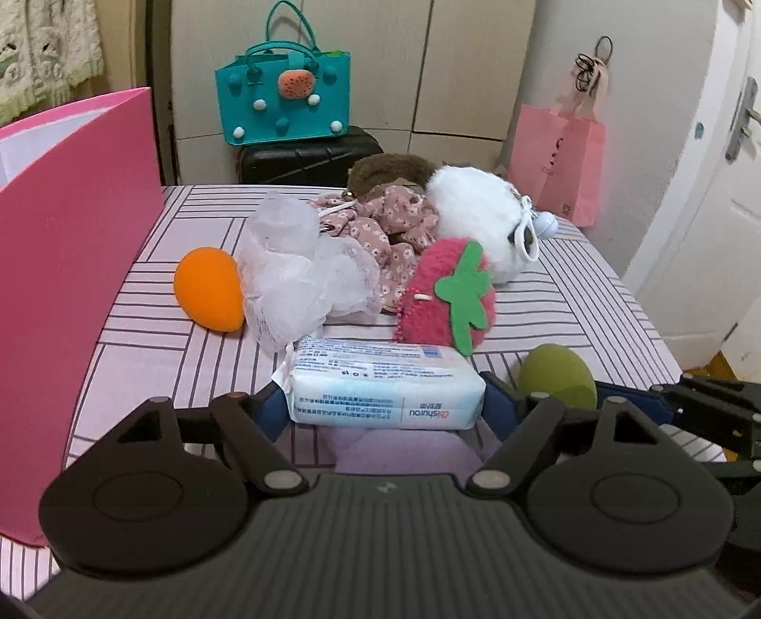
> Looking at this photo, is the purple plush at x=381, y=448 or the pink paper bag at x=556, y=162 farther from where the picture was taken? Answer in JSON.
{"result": "pink paper bag"}
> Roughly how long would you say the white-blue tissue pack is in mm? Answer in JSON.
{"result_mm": 82}
